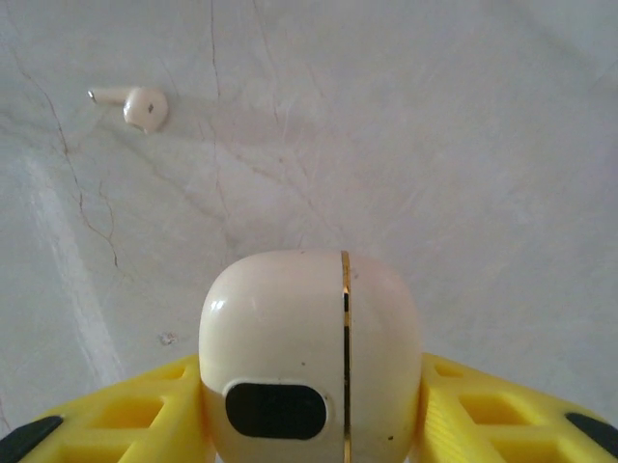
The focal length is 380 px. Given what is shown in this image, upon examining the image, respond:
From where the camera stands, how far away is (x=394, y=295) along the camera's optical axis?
0.072 meters

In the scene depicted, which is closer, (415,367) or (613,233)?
(415,367)

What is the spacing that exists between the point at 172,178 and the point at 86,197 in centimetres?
3.6

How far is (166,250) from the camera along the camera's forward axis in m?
0.159

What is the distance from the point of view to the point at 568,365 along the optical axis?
178 mm

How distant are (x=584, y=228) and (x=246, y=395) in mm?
188

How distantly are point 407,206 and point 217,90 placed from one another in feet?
0.325

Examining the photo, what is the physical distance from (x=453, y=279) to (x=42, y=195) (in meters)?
0.181

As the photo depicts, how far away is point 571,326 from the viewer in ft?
0.589

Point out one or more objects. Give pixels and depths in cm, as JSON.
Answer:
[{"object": "cream charging case", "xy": [309, 357], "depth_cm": 6.8}]

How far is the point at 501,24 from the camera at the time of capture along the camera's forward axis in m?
0.182

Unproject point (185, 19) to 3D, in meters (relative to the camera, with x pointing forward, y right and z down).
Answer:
(0.164, -0.052, -0.093)

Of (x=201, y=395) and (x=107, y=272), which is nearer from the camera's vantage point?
(x=201, y=395)

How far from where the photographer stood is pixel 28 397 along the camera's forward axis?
0.495 feet

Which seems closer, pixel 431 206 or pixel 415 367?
pixel 415 367

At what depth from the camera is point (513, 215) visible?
17.8 cm

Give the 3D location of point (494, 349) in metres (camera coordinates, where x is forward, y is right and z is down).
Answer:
(0.174, 0.088, 0.054)

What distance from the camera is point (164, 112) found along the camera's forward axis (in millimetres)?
158
